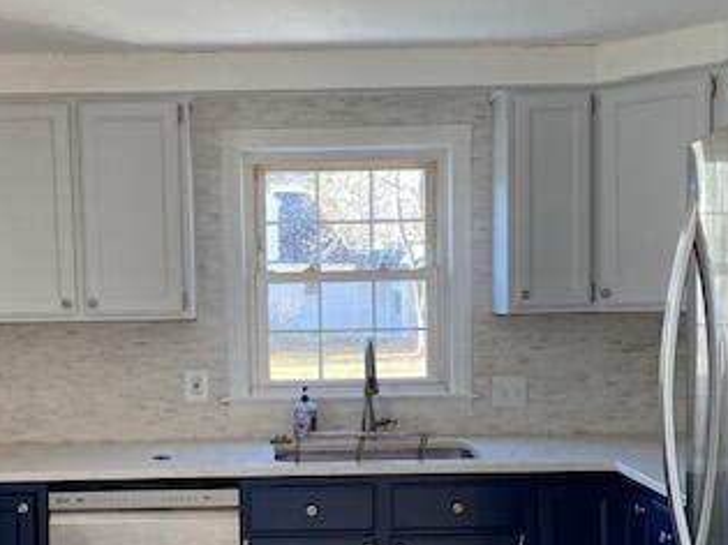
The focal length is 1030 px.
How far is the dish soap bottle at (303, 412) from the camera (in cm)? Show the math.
Edges: (305, 387), (305, 437)
Physical size ≈ 18.5 cm
Apparent size = 437 − 387 = 50 px
Distance from the camera = focal length × physical size ÷ apparent size = 1030 × 18.5 ÷ 50 = 381.1 cm
